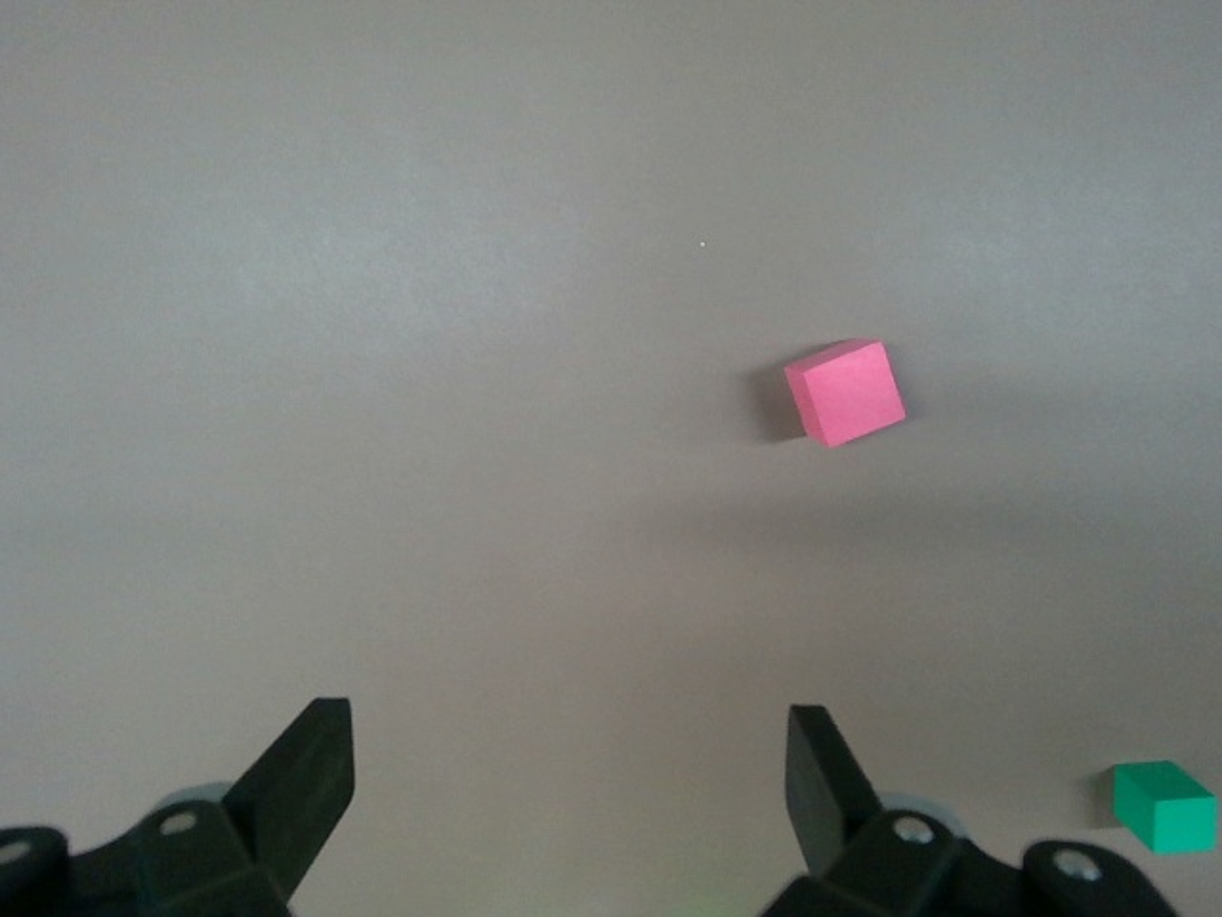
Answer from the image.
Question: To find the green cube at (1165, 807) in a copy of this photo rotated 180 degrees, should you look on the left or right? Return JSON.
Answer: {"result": "left"}

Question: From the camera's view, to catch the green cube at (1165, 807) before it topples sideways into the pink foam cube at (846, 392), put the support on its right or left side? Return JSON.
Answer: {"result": "left"}

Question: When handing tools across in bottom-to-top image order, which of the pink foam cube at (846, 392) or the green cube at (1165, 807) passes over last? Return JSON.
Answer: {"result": "the pink foam cube"}

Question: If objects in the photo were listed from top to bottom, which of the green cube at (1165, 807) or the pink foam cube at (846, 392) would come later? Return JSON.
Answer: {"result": "the green cube"}

